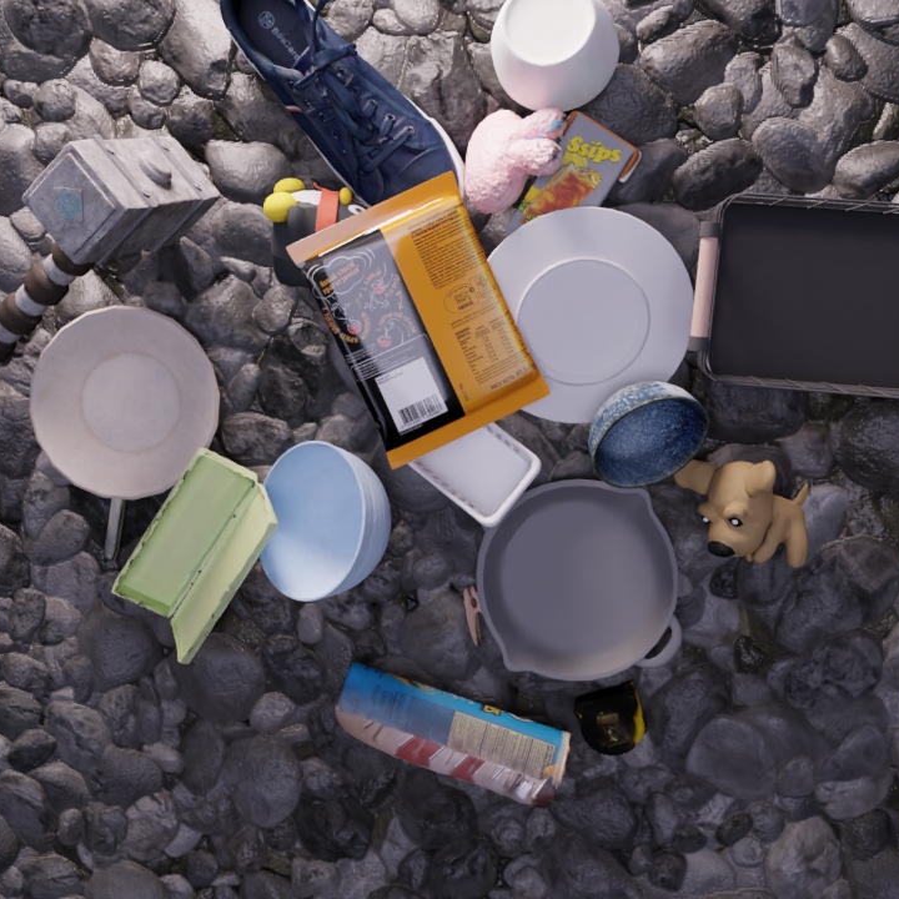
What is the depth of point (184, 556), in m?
1.091
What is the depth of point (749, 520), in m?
1.008
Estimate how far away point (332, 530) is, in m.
1.060
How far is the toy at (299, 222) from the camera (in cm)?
106.2
